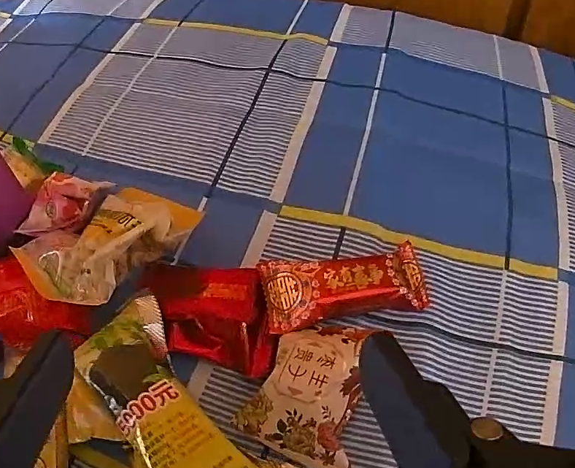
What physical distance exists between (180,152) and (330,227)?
10.4cm

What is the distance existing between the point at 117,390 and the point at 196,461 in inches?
1.69

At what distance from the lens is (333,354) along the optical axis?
181 mm

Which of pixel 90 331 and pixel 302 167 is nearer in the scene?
pixel 90 331

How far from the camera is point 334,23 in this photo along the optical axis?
0.338m

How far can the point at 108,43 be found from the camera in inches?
13.13

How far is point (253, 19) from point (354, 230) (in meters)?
0.215

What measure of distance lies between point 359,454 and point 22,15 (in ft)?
1.617

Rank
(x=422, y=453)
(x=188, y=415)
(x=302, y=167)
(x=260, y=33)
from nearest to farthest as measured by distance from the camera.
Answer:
1. (x=422, y=453)
2. (x=188, y=415)
3. (x=302, y=167)
4. (x=260, y=33)

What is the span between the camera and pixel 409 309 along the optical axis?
0.692 ft

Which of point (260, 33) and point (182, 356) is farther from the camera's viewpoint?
point (260, 33)

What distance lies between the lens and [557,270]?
0.726ft

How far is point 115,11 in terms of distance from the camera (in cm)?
36.2

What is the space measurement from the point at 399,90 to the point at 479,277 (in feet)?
0.465

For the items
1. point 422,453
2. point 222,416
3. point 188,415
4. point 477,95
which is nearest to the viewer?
point 422,453

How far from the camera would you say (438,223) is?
23.9 centimetres

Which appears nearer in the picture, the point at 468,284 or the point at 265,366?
the point at 265,366

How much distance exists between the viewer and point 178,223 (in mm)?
208

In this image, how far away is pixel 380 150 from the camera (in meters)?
0.266

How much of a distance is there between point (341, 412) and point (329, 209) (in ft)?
0.375

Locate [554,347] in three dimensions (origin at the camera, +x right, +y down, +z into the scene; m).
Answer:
(0.141, 0.059, 0.199)

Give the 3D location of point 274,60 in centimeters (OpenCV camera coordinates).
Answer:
(-0.7, -12.7, 31.3)

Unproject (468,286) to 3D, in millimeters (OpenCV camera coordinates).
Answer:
(94, 27, 219)
